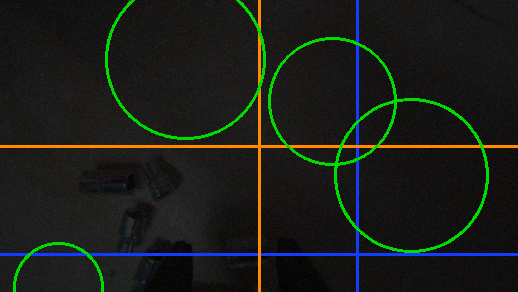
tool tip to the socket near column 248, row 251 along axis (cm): 1.0
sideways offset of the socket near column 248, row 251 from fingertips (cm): right by 0.7
